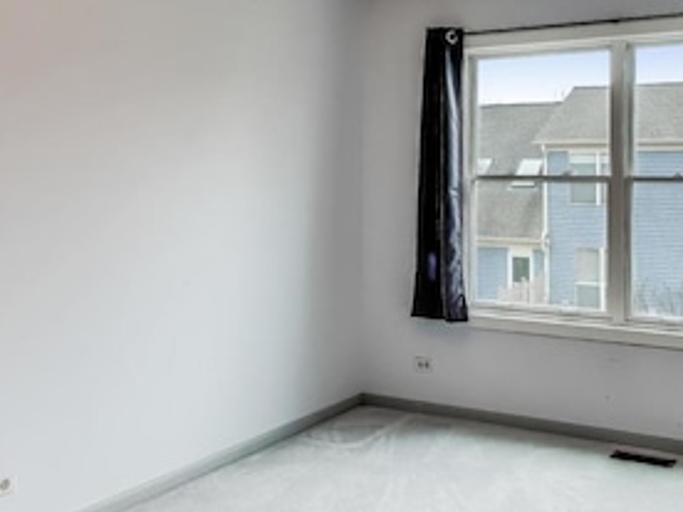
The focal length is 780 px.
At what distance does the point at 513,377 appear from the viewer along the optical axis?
14.4 ft

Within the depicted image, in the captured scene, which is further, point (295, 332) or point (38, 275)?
point (295, 332)

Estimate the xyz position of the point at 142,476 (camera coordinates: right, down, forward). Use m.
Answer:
(-0.84, 0.95, 3.58)

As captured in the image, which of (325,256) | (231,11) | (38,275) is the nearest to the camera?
(38,275)

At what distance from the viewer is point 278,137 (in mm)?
4201

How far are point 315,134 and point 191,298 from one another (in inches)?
48.8

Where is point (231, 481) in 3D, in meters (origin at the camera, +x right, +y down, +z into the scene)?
(-0.48, 1.04, 3.75)

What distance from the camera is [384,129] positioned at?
15.6 ft

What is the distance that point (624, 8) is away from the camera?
386cm

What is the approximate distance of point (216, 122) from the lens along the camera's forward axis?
3.83 meters

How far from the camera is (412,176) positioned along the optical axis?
4.66m

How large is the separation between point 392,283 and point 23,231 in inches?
89.2

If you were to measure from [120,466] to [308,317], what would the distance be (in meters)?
1.35

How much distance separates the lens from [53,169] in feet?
10.4

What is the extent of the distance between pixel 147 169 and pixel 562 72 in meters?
2.28

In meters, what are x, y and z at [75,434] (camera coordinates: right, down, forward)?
(-1.03, 0.70, 3.31)

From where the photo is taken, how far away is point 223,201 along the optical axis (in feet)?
12.8

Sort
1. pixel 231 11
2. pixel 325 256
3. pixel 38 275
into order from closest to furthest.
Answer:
pixel 38 275 → pixel 231 11 → pixel 325 256

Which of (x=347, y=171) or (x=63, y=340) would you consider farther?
(x=347, y=171)

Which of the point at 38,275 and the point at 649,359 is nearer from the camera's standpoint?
the point at 38,275

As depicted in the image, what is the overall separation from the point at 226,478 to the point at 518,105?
2536 millimetres

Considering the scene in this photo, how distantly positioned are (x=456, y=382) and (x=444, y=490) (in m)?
1.14

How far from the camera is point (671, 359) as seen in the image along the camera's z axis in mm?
3838
